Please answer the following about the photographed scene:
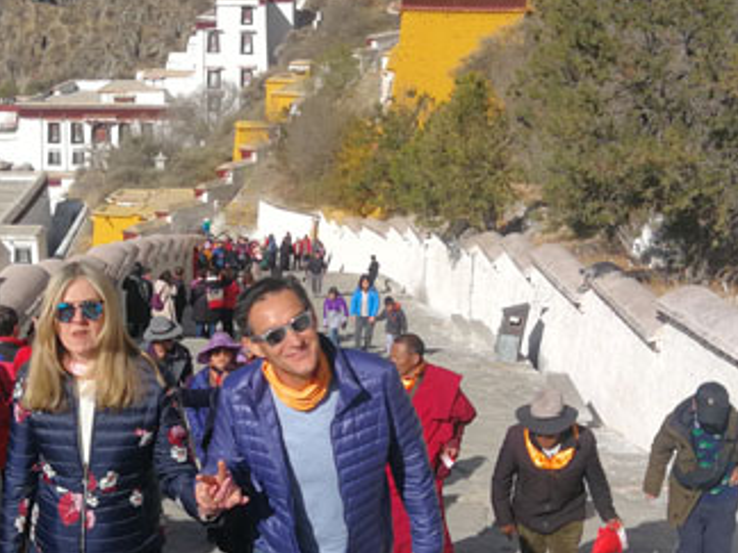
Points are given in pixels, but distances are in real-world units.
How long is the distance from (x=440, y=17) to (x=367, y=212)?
254 inches

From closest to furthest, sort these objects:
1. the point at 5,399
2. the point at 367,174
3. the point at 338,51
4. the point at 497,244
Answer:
the point at 5,399, the point at 497,244, the point at 367,174, the point at 338,51

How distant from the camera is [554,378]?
34.5 feet

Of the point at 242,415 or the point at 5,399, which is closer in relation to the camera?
the point at 242,415

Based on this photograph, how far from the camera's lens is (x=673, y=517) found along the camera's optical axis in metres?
4.72

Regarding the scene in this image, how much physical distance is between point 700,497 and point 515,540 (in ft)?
4.64

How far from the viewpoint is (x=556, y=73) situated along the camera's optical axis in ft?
38.0

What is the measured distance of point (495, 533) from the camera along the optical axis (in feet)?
19.5

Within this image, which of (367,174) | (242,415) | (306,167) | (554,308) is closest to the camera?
(242,415)

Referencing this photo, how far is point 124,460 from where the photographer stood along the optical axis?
2.86m

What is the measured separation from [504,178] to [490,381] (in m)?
5.85

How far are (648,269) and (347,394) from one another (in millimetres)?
9388

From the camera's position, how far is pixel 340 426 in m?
2.83

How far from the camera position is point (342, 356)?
113 inches

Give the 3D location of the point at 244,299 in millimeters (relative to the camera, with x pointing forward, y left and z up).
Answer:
(2864, 346, -63)

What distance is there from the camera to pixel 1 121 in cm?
6381

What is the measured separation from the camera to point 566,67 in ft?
36.6

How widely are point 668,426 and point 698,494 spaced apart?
1.00 feet

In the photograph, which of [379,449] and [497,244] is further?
[497,244]

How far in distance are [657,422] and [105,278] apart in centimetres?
648

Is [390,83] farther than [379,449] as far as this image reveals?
Yes

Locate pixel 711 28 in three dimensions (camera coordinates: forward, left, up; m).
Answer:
(9.92, -3.15, 2.31)

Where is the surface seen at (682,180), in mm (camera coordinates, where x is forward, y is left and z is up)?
(9615, -2774, 868)
